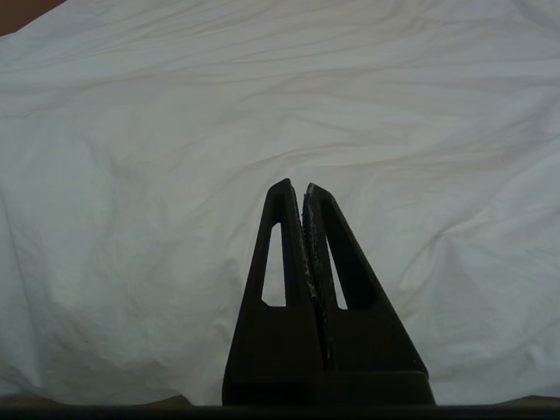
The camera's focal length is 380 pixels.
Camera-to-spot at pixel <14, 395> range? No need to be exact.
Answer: 49 centimetres.
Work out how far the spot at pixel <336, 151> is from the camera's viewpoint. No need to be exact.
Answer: 46 centimetres.
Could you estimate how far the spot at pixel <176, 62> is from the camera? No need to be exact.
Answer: 62 centimetres.
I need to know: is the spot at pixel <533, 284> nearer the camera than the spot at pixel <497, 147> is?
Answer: Yes.
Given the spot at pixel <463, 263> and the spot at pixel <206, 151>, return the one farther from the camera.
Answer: The spot at pixel <206, 151>.
